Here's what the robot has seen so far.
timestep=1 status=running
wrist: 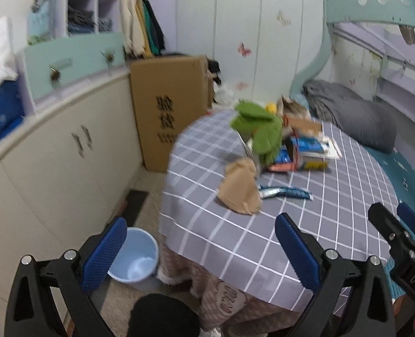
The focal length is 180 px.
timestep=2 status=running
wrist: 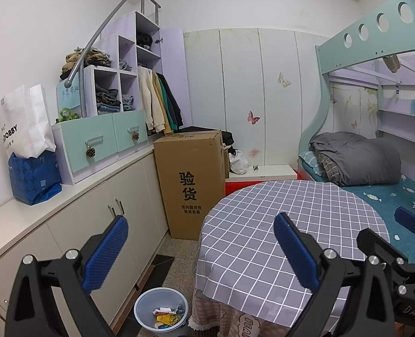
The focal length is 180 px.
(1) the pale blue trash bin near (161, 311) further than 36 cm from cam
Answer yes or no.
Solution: yes
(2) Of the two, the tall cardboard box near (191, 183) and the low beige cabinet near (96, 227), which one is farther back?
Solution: the tall cardboard box
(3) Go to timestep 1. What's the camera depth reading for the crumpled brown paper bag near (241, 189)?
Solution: about 23.6 cm
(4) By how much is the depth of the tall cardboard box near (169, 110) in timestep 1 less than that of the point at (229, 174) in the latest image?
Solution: 61.3 cm
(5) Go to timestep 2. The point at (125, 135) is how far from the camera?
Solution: about 105.5 cm
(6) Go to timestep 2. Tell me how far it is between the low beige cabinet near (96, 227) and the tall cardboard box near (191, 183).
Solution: about 71.7 cm
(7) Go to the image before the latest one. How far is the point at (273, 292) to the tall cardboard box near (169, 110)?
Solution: about 107.5 cm
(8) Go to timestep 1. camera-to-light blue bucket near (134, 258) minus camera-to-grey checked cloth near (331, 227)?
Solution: about 57.1 cm
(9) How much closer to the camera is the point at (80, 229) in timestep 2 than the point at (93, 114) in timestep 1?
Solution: 13.3 cm
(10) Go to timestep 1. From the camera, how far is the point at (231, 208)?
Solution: about 24.4 cm
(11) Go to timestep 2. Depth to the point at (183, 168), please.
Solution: about 122.1 cm
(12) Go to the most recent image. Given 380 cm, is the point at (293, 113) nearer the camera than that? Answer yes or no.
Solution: yes
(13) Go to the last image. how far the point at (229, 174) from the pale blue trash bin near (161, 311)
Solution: about 127.0 cm
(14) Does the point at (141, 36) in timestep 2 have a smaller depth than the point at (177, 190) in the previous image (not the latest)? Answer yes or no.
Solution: no
